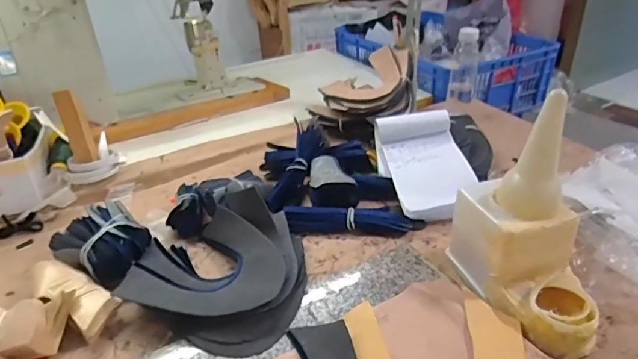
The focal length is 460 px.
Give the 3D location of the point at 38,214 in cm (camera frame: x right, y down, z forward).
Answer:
(-46.4, 5.8, 75.5)

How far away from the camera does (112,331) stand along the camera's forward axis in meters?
0.57

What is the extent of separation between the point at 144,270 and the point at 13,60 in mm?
578

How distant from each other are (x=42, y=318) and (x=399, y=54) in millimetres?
813

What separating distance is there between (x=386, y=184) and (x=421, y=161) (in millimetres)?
77

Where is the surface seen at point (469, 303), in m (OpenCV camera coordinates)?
(0.181, 0.149, 0.549)

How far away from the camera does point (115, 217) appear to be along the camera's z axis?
65.5 cm

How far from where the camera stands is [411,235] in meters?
0.71

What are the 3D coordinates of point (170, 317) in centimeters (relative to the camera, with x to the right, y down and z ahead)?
(-17.5, 16.1, 53.5)

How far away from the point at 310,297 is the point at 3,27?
78.9cm

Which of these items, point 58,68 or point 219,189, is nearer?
point 219,189

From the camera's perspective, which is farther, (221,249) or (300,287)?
(221,249)

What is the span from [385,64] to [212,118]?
0.42 meters

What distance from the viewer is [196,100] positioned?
112.1 centimetres

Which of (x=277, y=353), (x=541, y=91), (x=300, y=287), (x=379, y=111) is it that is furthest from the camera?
(x=541, y=91)

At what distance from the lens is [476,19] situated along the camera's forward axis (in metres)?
1.42

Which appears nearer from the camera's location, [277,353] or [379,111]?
[277,353]

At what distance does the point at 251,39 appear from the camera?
8.390 feet

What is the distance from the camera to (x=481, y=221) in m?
0.57

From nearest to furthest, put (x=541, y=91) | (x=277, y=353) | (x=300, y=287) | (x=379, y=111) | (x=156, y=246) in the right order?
(x=277, y=353)
(x=300, y=287)
(x=156, y=246)
(x=379, y=111)
(x=541, y=91)

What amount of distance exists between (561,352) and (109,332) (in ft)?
1.76

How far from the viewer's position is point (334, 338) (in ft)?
1.67

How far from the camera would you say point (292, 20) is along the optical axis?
7.618 feet
